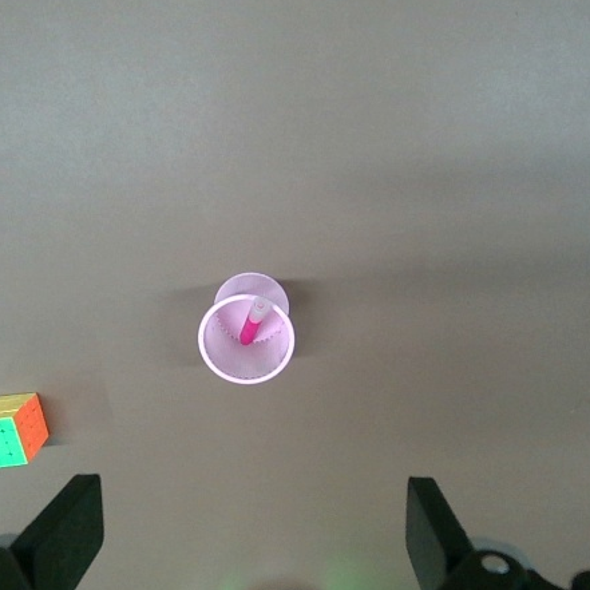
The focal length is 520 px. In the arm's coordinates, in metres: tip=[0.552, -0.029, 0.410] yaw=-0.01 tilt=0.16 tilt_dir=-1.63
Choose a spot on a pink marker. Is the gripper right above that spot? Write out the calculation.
Pink marker: at (261, 307)
Spot straight below the gripper: (280, 277)
Offset right in the picture ≈ -0.015 m
Offset up in the picture ≈ -0.008 m
Picture right, in the arm's axes = (cos(yaw), sin(yaw)) = (cos(-0.01), sin(-0.01)) = (1.000, -0.010)
Picture up, in the arm's axes = (-sin(yaw), cos(yaw)) = (0.010, 1.000)
Move = offset right × picture right + offset up × picture up = -0.015 × (1.000, -0.010) + (-0.008) × (0.010, 1.000) = (-0.015, -0.008) m
Target = tip + move = (0.552, -0.029) + (-0.015, -0.008) = (0.537, -0.037) m
Length of the move = √((-0.015)² + (-0.008)²) = 0.017 m
Lined up (within 0.02 m)? 0.017 < 0.02, so yes
